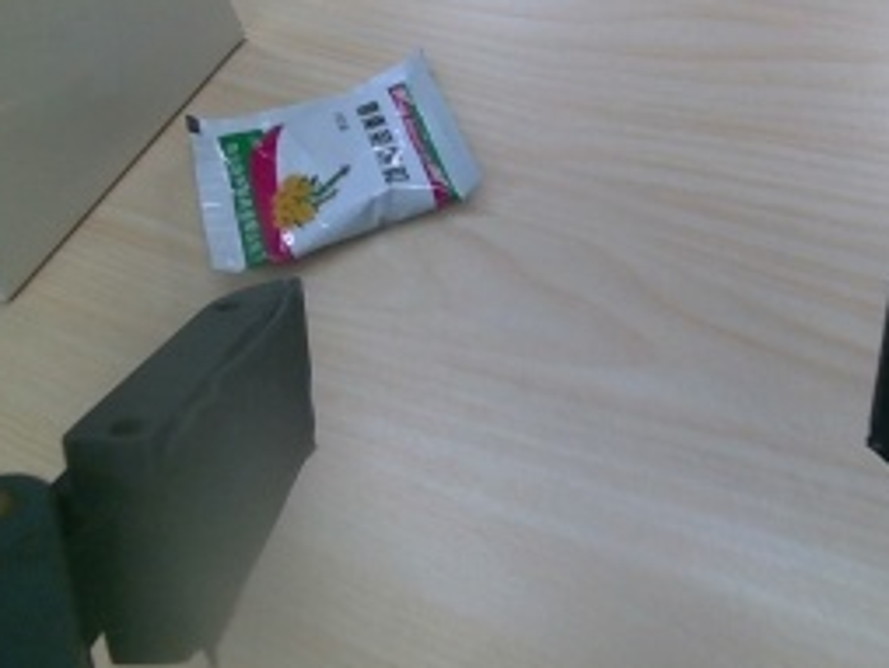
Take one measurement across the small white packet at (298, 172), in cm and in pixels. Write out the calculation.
Real size ≈ 8.1 cm
Opposite edges: (201, 200), (457, 128)
Apparent size = sqrt((457 - 201)^2 + (200 - 128)^2) = 266 px
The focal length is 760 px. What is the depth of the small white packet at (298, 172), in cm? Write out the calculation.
Distance = focal length * real size / apparent size = 760 * 8.1 / 266 = 23.1 cm
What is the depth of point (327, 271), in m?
0.219
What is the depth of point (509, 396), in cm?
19.1
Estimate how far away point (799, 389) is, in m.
0.183
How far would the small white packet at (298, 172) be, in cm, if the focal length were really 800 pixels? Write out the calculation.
Distance = focal length * real size / apparent size = 800 * 8.1 / 266 = 24.4 cm
